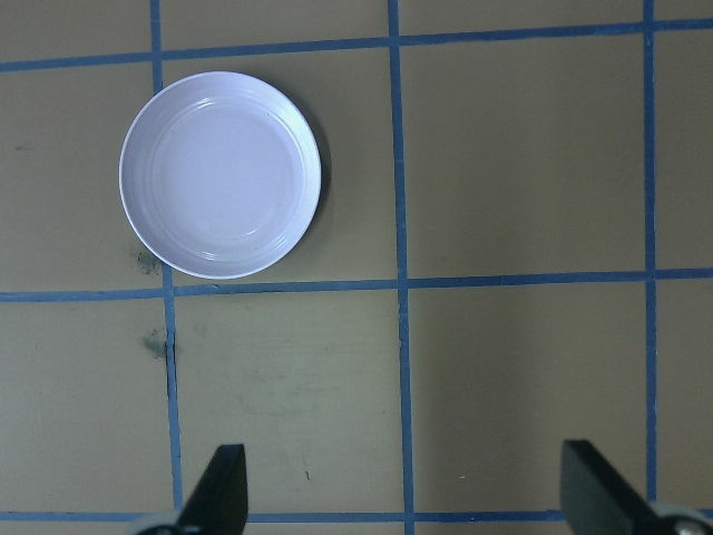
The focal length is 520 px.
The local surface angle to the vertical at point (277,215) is 81 degrees.
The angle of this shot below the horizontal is 85 degrees.
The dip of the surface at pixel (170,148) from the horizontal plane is 12 degrees.
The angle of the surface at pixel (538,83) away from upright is 90 degrees.
